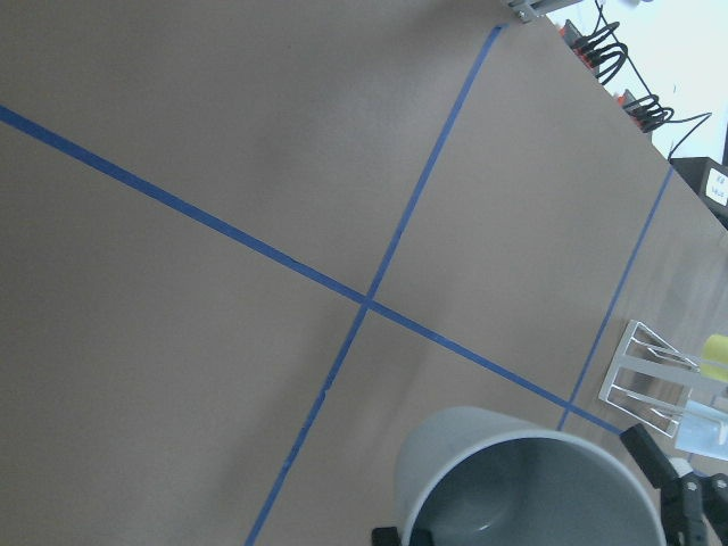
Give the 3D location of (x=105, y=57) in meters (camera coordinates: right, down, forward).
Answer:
(-0.201, -0.170, 0.409)

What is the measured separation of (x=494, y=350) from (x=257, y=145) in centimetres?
39.0

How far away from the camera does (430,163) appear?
580 mm

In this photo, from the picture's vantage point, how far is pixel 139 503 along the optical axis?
472 millimetres

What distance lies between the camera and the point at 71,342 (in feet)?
1.396

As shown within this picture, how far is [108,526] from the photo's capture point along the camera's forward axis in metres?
0.461

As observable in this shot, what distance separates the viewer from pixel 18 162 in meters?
0.391

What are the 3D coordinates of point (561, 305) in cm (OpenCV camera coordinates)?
(27.0, 4.0, 72.6)

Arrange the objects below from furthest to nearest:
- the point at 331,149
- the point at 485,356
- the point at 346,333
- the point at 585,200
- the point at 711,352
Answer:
the point at 711,352
the point at 585,200
the point at 485,356
the point at 346,333
the point at 331,149

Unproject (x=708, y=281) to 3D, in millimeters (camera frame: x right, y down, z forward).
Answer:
(596, 9, 915)

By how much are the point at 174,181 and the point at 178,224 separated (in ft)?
0.120

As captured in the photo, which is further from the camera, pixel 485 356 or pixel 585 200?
pixel 585 200

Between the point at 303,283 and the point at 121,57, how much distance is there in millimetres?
247

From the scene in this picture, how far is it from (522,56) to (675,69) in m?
0.505

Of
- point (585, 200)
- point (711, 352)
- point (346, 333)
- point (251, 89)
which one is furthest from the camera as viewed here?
point (711, 352)

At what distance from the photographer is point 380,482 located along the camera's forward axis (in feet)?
1.997

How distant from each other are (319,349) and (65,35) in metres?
0.345

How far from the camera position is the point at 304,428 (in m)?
0.546

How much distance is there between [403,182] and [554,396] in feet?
1.303

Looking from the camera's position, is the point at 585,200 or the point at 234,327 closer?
the point at 234,327

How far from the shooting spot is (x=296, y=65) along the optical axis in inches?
19.16

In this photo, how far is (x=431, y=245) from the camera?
1.961 feet

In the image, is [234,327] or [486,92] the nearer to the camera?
[234,327]
